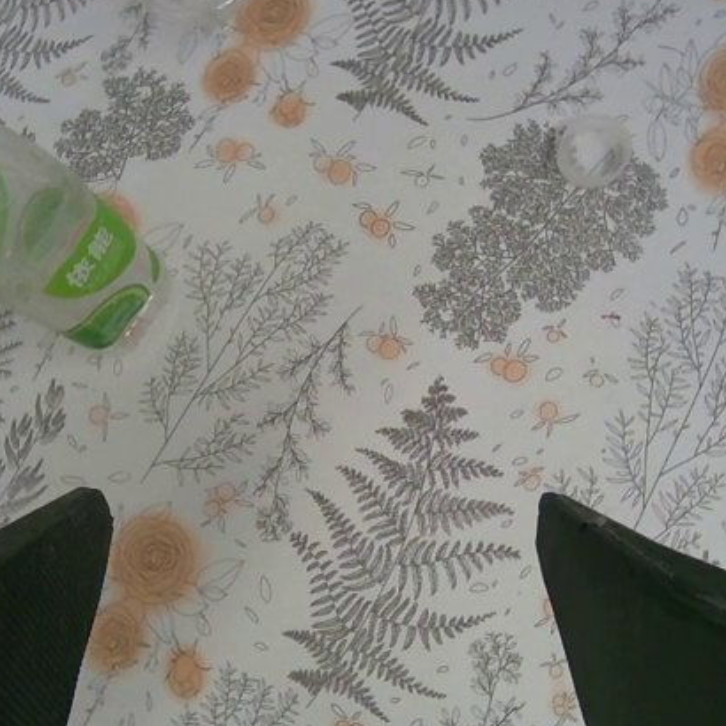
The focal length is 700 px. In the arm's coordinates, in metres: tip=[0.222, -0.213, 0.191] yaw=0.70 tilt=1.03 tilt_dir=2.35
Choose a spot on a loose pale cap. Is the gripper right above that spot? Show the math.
Loose pale cap: pixel (590, 149)
Going straight down, the gripper lands at: (373, 518)
Error right in the image ~ 0.107 m
Error up in the image ~ 0.178 m
Image right, in the arm's axes = (cos(yaw), sin(yaw)) = (cos(0.70), sin(0.70)) = (0.765, 0.644)
Image up, in the arm's axes = (-sin(yaw), cos(yaw)) = (-0.644, 0.765)
Move = error right * image right + error up * image up = 0.107 * (0.765, 0.644) + 0.178 * (-0.644, 0.765) = (-0.033, 0.205) m
Target = tip + move = (0.222, -0.213) + (-0.033, 0.205) = (0.189, -0.008) m
Length of the move = sqrt((-0.033)**2 + 0.205**2) = 0.208 m
Lined up (within 0.02 m)? 0.208 >= 0.02, so no
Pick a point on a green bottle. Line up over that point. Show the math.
Green bottle: pixel (22, 231)
Going straight down, the gripper lands at: (373, 518)
Error right in the image ~ -0.115 m
Error up in the image ~ 0.097 m
Image right, in the arm's axes = (cos(yaw), sin(yaw)) = (cos(0.70), sin(0.70)) = (0.765, 0.644)
Image up, in the arm's axes = (-sin(yaw), cos(yaw)) = (-0.644, 0.765)
Move = error right * image right + error up * image up = -0.115 * (0.765, 0.644) + 0.097 * (-0.644, 0.765) = (-0.150, 0.000) m
Target = tip + move = (0.222, -0.213) + (-0.150, 0.000) = (0.072, -0.213) m
Length of the move = sqrt((-0.150)**2 + 0.000**2) = 0.150 m
Lined up before the move (within 0.02 m)? 0.150 >= 0.02, so no
